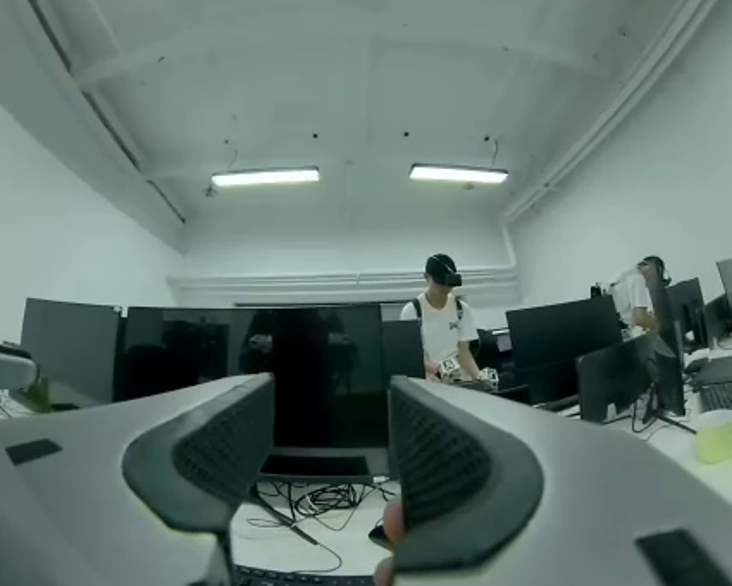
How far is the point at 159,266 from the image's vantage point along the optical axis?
2985 millimetres

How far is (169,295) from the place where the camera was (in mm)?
3251

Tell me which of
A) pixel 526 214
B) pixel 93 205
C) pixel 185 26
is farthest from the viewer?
pixel 526 214

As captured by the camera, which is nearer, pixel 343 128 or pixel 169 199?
pixel 343 128

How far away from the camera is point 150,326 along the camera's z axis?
507 mm

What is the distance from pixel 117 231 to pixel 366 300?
3.464 m

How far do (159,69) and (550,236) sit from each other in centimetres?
517.9

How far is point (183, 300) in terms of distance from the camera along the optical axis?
11.934ft

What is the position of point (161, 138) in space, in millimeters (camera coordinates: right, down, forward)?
(-2527, -1850, 2266)

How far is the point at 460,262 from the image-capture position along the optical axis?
3995 millimetres

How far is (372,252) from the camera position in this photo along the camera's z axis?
3.905m

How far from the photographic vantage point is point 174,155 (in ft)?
8.502

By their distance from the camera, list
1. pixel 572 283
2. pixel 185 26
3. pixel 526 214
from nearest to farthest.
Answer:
pixel 185 26
pixel 572 283
pixel 526 214

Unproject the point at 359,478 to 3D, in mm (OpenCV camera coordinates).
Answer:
(-5, 389, 504)

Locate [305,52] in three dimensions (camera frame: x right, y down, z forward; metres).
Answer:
(-0.488, -2.145, 1.698)

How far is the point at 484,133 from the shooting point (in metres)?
2.845

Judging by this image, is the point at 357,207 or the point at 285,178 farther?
the point at 357,207

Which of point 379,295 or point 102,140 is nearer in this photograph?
point 102,140

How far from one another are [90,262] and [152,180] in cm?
175.0

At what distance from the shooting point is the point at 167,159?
102.91 inches

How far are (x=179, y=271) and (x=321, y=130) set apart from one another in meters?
3.074

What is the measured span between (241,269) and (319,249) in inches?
49.39

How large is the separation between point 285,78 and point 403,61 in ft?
3.876
